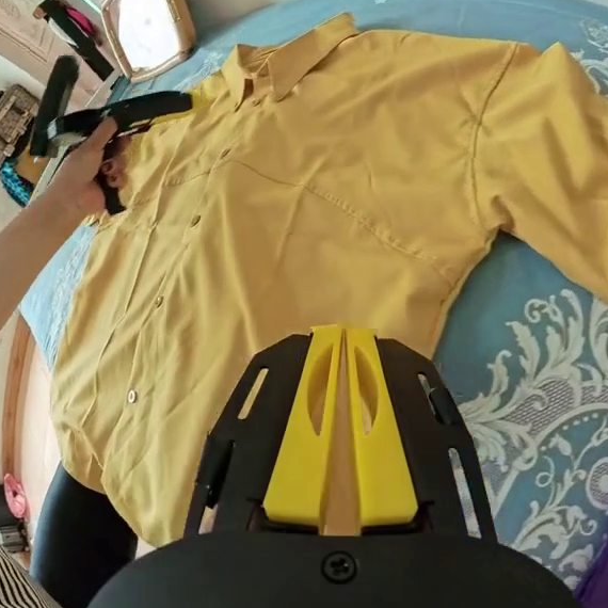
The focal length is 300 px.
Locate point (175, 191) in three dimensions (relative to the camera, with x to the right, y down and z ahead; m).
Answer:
(-0.189, -0.166, 0.409)

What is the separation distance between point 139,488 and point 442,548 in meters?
0.36

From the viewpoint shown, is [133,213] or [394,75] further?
[133,213]

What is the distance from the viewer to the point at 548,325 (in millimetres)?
161

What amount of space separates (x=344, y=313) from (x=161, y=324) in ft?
0.71

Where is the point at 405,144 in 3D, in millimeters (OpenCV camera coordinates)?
(88, -147, 244)

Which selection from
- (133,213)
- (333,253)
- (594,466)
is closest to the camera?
(594,466)

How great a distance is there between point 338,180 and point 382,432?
9.63 inches

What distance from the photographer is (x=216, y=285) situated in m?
0.30

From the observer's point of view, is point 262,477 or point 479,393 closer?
point 262,477

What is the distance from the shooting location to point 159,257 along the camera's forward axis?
37.5 cm

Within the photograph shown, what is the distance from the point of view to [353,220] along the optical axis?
0.25 m

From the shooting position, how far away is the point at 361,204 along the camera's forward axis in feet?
0.81

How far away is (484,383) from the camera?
17.2 centimetres

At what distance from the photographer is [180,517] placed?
0.24m

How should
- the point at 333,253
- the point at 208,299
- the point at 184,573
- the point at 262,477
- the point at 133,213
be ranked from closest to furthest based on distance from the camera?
the point at 184,573 < the point at 262,477 < the point at 333,253 < the point at 208,299 < the point at 133,213

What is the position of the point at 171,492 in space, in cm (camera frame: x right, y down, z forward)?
(-14.3, 18.6, 25.5)

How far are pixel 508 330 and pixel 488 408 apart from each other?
0.184ft

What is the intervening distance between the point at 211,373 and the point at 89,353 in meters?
0.27

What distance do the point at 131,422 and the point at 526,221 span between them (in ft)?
1.44

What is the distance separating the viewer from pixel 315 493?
0.191 feet

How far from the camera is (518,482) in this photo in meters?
0.14

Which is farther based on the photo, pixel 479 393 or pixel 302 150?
pixel 302 150
